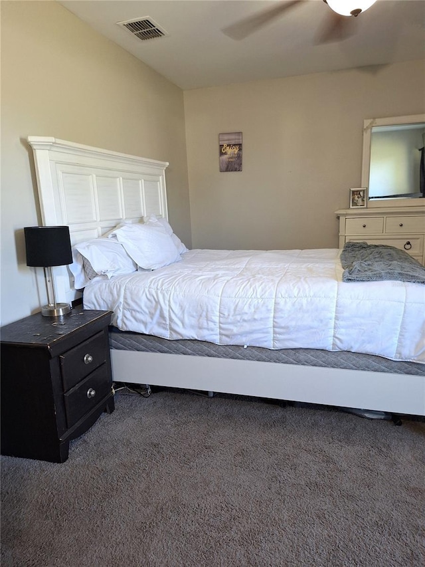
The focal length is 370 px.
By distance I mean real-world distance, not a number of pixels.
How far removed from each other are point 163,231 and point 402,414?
2010mm

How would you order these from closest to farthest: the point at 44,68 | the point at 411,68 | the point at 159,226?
1. the point at 44,68
2. the point at 159,226
3. the point at 411,68

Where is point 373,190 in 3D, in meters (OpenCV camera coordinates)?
(1.66, -0.96, 3.82)

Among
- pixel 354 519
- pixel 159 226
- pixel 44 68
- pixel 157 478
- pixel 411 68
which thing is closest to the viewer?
pixel 354 519

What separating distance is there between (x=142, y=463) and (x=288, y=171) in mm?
3319

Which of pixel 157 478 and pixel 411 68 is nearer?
pixel 157 478

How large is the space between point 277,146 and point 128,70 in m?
1.72

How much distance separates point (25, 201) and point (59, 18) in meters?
1.20

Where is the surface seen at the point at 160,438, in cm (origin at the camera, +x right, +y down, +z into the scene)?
(-26, 77, 186)

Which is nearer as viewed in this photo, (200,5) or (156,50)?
(200,5)

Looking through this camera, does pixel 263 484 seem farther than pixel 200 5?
No

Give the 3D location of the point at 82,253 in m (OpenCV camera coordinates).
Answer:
(-0.78, -0.18, 2.22)

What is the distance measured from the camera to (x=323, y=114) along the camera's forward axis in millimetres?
3832

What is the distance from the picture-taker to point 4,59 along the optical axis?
1899 mm

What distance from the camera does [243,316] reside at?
1.88 metres

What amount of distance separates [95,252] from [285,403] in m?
1.43

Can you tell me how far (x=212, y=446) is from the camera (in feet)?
5.85

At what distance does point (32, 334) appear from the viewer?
68.4 inches

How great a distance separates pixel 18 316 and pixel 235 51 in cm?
271

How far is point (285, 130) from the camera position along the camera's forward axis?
3967mm

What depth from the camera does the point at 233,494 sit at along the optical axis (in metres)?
1.49

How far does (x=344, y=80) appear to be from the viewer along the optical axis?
12.1ft

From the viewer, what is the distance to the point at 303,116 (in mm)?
3891
